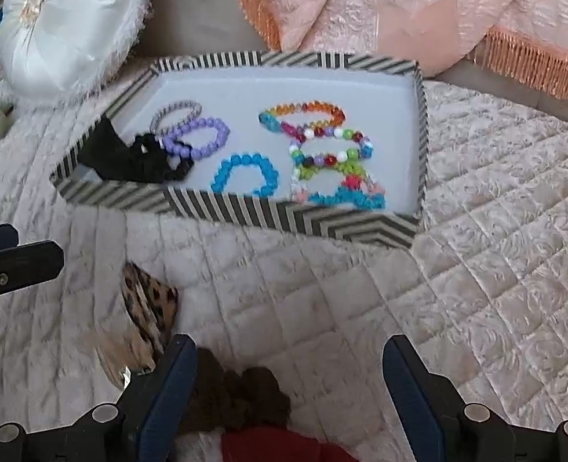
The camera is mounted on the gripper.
Prompt: The brown scrunchie @ (246, 399) is how far from the camera?
Response: roughly 0.161 metres

Prompt: the depth at the point at (64, 309)?
Response: roughly 0.232 metres

Prompt: Of the two, the round white cushion @ (73, 8) and the leopard-print bow @ (150, 304), which one is farther back?
Response: the round white cushion

